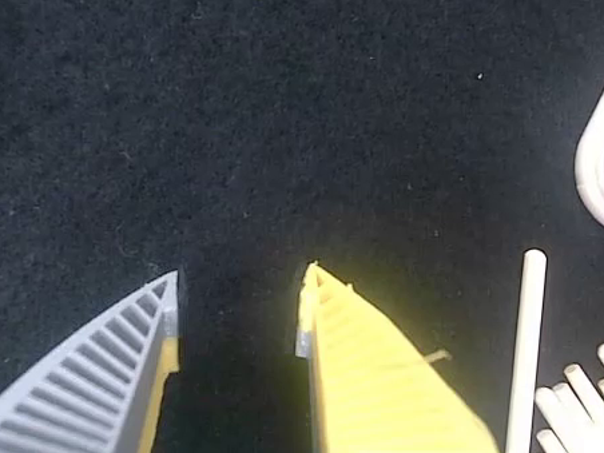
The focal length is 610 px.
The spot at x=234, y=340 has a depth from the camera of 154 mm.
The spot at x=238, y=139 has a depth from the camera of 159 mm.
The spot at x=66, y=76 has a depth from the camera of 149 mm.
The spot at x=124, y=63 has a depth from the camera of 153 mm.
